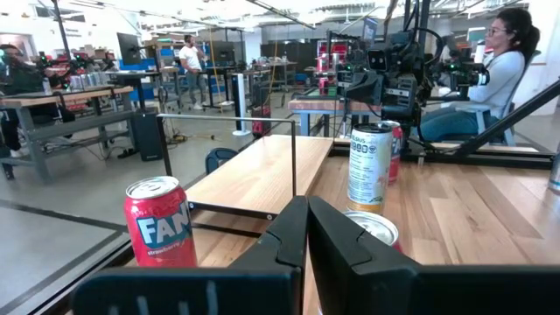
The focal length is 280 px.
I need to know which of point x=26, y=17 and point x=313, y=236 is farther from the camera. point x=26, y=17
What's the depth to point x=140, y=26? 4.72 m
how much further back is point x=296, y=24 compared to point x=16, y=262 2.87 m
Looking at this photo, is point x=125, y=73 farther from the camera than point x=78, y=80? yes
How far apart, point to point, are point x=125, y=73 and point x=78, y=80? 0.67 m
